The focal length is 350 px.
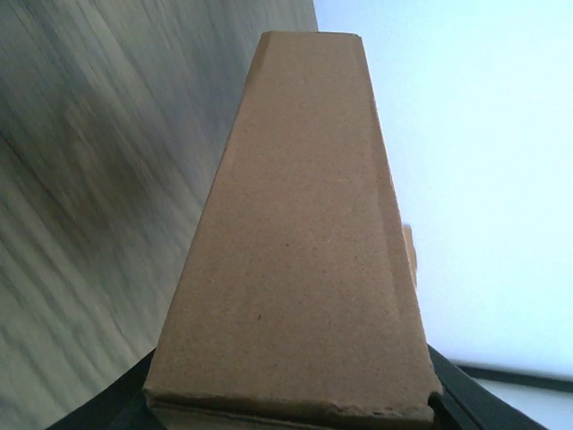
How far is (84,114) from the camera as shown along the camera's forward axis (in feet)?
0.549

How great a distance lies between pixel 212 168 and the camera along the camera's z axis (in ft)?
0.859

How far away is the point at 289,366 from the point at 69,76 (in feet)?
0.556

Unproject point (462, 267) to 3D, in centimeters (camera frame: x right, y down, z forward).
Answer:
(35.1, 10.0, 71.0)

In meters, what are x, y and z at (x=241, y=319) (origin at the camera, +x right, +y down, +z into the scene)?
(-0.009, 0.019, 0.066)

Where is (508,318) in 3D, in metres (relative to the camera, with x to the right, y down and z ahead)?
(0.472, 0.217, 0.751)

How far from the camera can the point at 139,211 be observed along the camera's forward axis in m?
0.197

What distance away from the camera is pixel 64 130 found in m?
0.158

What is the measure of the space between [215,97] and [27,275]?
176 millimetres

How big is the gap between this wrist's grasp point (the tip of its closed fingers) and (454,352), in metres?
0.939

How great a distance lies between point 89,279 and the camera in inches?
6.64

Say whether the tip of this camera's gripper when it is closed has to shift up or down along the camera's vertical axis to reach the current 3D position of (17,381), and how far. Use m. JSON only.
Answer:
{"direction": "down", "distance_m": 0.031}

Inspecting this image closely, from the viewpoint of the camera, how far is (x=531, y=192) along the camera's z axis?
1.868 feet

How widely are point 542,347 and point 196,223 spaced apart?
0.863m

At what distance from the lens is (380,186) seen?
0.300 ft

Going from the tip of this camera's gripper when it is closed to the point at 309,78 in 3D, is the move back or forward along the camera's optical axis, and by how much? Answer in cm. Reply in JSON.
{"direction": "forward", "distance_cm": 3.5}

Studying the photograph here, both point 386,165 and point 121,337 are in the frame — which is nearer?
point 386,165

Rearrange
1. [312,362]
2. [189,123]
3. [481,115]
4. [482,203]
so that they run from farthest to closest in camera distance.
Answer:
[482,203] > [481,115] > [189,123] > [312,362]

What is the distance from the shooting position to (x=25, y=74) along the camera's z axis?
144mm

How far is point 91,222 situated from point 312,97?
0.405 ft

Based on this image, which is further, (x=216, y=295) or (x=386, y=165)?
(x=386, y=165)

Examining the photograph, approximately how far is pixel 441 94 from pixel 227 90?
1.241 ft

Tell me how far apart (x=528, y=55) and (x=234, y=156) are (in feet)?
1.738

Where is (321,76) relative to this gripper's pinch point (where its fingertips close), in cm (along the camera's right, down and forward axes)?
(1.1, -8.8, 3.7)

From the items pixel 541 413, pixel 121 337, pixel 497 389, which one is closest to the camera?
pixel 121 337

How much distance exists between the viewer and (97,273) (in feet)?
0.565

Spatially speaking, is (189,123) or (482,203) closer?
(189,123)
